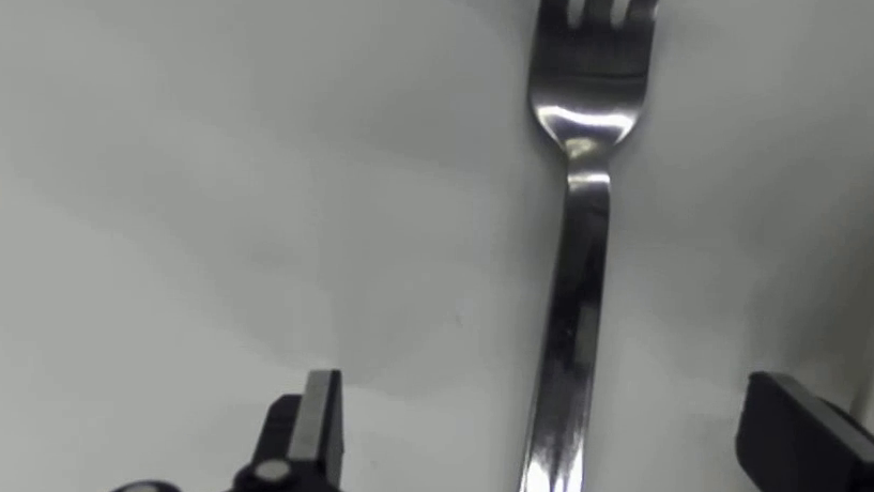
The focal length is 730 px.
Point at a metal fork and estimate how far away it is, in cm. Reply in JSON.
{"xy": [592, 57], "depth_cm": 15.5}
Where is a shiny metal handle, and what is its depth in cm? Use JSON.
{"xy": [558, 420], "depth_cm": 17.0}
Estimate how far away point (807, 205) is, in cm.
16.3
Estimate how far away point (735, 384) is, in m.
0.171
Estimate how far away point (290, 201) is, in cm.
16.5
